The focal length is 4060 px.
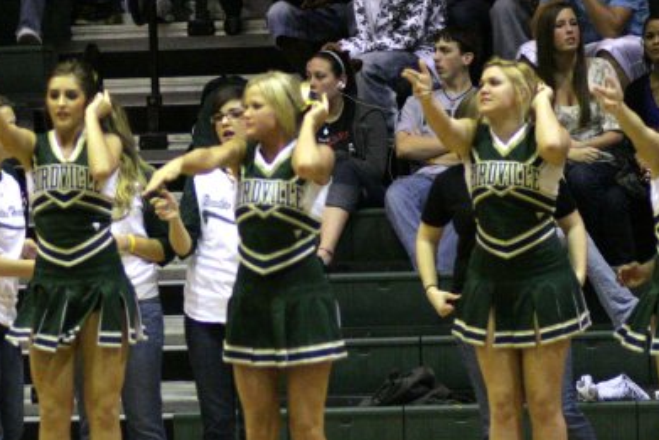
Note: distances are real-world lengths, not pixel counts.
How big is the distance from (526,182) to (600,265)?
12.9 feet

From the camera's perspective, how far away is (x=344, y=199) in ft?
54.3

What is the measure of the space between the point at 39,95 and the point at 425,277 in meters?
7.73

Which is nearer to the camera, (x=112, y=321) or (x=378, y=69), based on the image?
(x=112, y=321)

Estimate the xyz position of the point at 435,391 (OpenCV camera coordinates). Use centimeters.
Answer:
(41, 66, 1566)

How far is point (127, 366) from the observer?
43.9 feet

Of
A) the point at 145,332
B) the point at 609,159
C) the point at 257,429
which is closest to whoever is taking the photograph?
the point at 257,429

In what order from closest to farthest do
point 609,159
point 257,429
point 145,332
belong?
1. point 257,429
2. point 145,332
3. point 609,159

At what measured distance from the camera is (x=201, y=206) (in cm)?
1380

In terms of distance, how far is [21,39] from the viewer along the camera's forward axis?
2055cm

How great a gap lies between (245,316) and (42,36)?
9.73 meters

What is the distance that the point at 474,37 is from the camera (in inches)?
633

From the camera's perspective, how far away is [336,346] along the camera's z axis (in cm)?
1144

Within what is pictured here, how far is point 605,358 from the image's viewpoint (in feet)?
53.8

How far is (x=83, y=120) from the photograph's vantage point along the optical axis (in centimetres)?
1217

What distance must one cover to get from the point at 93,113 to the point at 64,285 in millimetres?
518

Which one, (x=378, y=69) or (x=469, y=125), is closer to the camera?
(x=469, y=125)

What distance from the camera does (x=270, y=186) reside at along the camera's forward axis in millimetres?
11504

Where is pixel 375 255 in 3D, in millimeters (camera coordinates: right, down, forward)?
(203, 158, 18099)

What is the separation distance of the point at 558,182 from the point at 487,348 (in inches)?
21.3

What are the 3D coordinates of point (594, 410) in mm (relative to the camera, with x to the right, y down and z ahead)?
(1004, 723, 15408)

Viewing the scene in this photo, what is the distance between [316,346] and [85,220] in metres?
1.06
